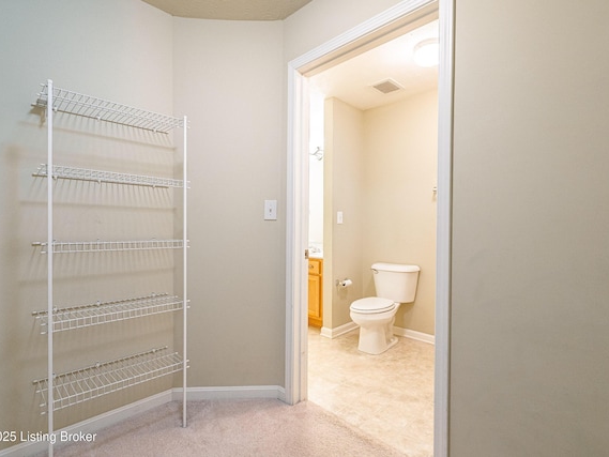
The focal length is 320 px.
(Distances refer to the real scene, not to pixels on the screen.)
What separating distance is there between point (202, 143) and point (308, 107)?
27.6 inches

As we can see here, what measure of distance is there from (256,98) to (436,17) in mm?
1123

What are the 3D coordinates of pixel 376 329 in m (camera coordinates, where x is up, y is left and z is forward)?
(-0.89, -0.64, 2.83)

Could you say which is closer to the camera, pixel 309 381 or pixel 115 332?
pixel 115 332

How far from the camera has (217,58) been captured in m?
2.04

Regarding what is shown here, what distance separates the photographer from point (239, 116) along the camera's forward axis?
2062 millimetres

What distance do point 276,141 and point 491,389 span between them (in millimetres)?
1705

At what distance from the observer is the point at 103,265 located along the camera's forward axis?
180 centimetres

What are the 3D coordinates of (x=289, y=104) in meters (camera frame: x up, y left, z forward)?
(0.76, 0.09, 1.98)

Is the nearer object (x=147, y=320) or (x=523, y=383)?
(x=523, y=383)

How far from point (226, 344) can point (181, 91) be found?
1613 mm

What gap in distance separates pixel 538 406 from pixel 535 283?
1.35 feet

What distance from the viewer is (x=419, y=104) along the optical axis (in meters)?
3.10

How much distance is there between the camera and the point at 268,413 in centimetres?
191

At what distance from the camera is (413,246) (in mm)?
3157

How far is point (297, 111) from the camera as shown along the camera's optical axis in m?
1.96

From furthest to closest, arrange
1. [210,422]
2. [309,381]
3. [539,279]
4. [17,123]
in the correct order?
1. [309,381]
2. [210,422]
3. [17,123]
4. [539,279]

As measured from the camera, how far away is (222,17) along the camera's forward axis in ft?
6.59

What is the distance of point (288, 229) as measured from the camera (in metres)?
2.00

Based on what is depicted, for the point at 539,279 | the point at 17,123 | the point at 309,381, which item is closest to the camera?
the point at 539,279

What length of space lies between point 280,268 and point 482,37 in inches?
61.1

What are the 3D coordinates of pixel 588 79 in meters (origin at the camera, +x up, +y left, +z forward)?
(0.46, -0.88, 0.95)

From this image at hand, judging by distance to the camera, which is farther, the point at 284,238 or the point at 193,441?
the point at 284,238
